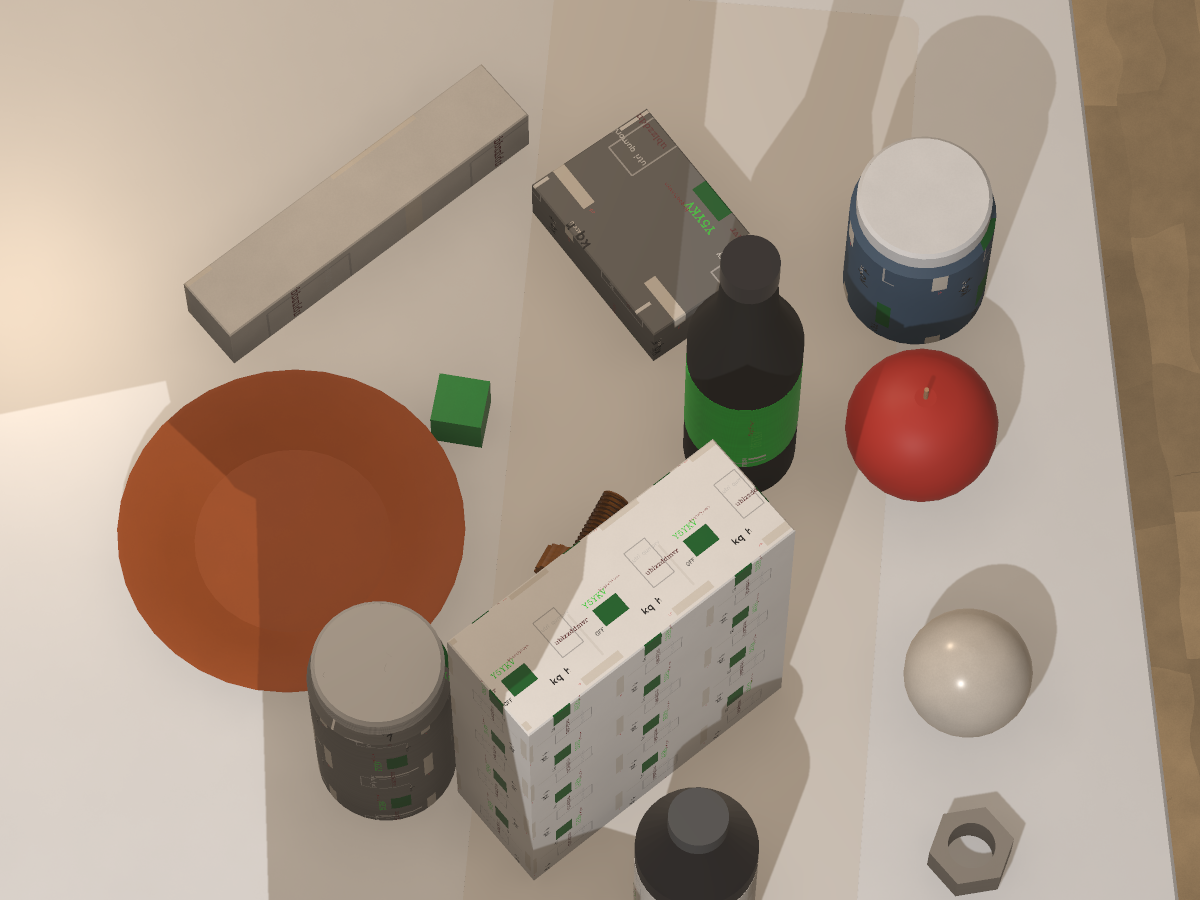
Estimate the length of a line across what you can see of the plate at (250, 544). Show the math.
True span ≈ 18.2 cm
Edges: (136, 607), (437, 443)
Apparent span = sqrt((437 - 136)^2 + (607 - 443)^2) = 343 px
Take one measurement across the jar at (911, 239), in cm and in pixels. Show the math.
True span ≈ 7.5 cm
Edges: (847, 230), (990, 250)
Apparent span = sqrt((990 - 847)^2 + (250 - 230)^2) = 144 px
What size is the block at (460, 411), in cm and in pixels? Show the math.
True span ≈ 3.6 cm
Edges: (455, 443), (466, 377)
Apparent span = sqrt((466 - 455)^2 + (443 - 377)^2) = 67 px
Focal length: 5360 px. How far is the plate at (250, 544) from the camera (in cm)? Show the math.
Distance = focal length * true span / apparent span = 5360 * 18.2 / 343 = 284.4 cm
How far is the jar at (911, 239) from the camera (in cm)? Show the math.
Distance = focal length * true span / apparent span = 5360 * 7.5 / 144 = 279.2 cm
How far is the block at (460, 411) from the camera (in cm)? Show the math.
Distance = focal length * true span / apparent span = 5360 * 3.6 / 67 = 288.0 cm
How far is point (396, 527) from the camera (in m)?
2.84
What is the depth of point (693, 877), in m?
2.64
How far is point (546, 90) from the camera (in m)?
2.94
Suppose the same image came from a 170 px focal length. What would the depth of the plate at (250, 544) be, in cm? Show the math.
Distance = focal length * true span / apparent span = 170 * 18.2 / 343 = 9.0 cm
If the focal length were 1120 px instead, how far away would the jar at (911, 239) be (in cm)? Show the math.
Distance = focal length * true span / apparent span = 1120 * 7.5 / 144 = 58.3 cm
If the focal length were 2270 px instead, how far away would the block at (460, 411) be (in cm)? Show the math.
Distance = focal length * true span / apparent span = 2270 * 3.6 / 67 = 122.0 cm
